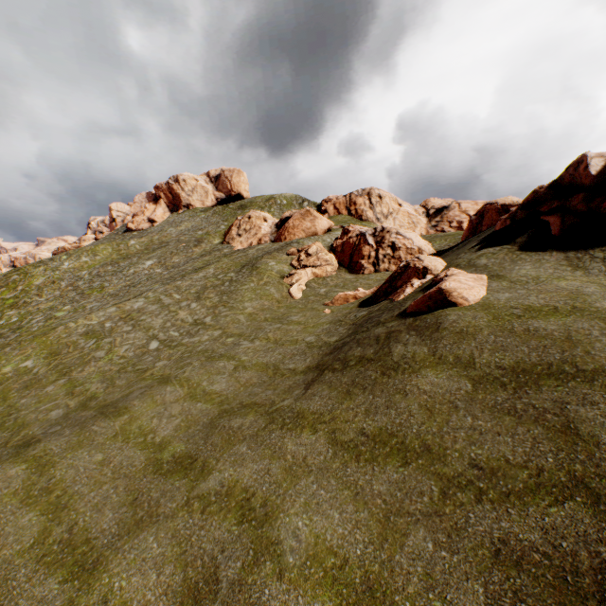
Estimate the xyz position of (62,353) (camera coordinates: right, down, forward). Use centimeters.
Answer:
(-1915, 404, 2417)

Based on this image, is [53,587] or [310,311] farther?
[310,311]

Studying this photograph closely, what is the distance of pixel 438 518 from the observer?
653 cm

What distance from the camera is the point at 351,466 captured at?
840 cm

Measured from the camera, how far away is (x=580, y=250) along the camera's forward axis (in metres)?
14.1

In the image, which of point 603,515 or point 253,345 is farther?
point 253,345

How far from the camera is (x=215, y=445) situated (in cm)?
1073

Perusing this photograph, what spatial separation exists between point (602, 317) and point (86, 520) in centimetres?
1711

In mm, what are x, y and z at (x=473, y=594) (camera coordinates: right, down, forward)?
(2961, 5045, 5250)

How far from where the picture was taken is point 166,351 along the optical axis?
2220 centimetres

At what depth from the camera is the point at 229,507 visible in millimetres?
8164

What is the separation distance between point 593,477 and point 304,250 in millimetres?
32983

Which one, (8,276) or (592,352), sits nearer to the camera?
(592,352)

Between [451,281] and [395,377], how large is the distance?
228 inches

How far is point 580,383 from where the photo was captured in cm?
790

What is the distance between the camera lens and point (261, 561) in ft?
21.7

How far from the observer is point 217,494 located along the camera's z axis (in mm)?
8641

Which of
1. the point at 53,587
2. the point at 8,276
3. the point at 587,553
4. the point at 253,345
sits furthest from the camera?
the point at 8,276

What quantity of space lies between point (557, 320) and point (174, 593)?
43.5 feet

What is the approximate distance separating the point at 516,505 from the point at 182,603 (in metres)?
7.27

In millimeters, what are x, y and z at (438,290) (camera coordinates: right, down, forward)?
(5980, -563, 13336)

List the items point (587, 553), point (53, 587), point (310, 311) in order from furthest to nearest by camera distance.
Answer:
point (310, 311) → point (53, 587) → point (587, 553)

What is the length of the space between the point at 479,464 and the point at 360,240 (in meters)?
32.0
